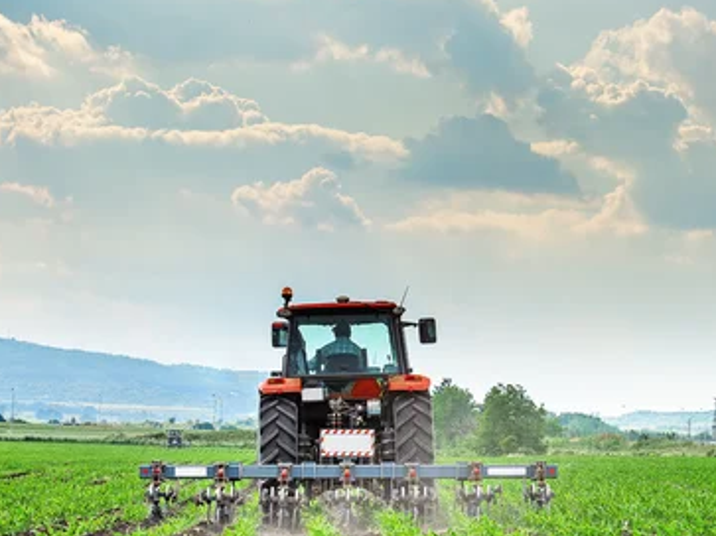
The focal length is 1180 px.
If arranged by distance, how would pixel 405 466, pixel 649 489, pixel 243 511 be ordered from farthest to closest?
pixel 649 489
pixel 243 511
pixel 405 466

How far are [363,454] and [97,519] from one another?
5401 mm

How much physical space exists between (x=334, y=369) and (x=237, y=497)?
109 inches

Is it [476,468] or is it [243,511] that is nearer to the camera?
[476,468]

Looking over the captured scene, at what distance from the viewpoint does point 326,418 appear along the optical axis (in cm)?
2073

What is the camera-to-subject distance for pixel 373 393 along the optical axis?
20.1 m

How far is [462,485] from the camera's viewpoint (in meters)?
19.7

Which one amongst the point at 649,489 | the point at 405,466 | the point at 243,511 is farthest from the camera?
the point at 649,489

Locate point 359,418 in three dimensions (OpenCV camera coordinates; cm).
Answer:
(3, 259, 2026)

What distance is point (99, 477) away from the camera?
4060 cm

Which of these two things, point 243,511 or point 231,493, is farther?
point 243,511

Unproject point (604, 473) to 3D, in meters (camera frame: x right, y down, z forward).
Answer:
(9.56, 7.99, 45.68)

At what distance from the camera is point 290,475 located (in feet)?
59.1

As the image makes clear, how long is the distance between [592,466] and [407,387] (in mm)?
39119

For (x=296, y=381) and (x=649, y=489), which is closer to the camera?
(x=296, y=381)

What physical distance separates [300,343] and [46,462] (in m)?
41.9

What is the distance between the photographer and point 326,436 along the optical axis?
765 inches

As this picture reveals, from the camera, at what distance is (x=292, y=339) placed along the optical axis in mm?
20550

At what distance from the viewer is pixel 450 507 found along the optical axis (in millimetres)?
21631

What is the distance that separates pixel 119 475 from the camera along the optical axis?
41751mm

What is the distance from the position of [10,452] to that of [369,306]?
60.5 meters

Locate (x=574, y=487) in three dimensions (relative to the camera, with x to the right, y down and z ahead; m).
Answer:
(6.25, 6.34, 33.97)

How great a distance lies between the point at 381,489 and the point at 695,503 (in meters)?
8.85
